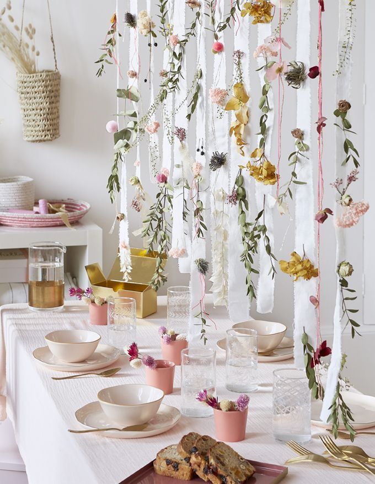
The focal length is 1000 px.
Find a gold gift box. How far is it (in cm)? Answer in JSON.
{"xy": [130, 286], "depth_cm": 294.4}
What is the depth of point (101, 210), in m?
3.894
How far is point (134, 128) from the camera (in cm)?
262.1
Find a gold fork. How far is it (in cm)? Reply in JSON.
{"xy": [313, 457], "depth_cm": 183.2}
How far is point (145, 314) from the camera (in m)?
2.807
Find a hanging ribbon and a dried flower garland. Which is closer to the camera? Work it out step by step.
Hanging ribbon: pixel (204, 171), depth ≈ 236.5 cm
Dried flower garland: pixel (159, 229), depth ≈ 261.4 cm
Compare the depths: 236.5 < 261.4
Closer to the camera: hanging ribbon
